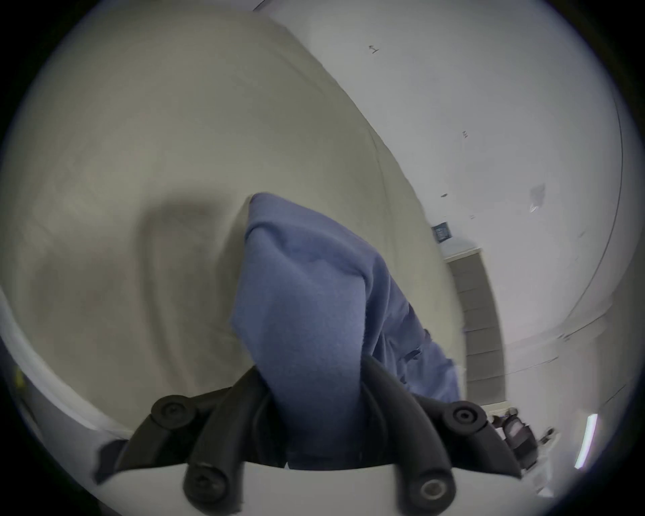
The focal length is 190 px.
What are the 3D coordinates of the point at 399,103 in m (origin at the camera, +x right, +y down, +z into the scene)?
(0.396, -0.804, 0.718)

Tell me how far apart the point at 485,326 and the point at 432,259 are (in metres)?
0.751

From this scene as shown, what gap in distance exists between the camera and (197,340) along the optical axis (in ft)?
0.261

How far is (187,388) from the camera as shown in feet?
0.217

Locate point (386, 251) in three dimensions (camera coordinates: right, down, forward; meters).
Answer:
(0.105, -0.012, 0.305)

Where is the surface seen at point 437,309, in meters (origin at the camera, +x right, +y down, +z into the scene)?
(0.375, 0.165, 0.539)

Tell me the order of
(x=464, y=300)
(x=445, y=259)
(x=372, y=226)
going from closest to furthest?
1. (x=372, y=226)
2. (x=464, y=300)
3. (x=445, y=259)

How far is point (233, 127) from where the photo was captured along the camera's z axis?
13.1 cm

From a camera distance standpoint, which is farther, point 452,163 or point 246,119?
point 452,163

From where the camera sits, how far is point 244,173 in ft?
0.434

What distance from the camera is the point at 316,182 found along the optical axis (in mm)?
205

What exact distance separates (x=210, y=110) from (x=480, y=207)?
1.541 m

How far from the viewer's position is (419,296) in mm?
393

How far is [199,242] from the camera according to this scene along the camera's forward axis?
0.312 ft

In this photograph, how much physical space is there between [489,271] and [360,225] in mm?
1981

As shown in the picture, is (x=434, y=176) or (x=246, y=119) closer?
(x=246, y=119)

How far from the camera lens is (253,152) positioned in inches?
5.65

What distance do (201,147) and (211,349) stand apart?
0.445 feet

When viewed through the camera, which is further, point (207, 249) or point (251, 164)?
point (251, 164)

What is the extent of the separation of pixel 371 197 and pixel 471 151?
1046mm

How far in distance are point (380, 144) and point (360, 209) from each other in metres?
0.611

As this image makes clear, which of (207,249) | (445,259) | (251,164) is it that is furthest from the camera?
(445,259)

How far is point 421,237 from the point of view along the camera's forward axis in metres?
0.628
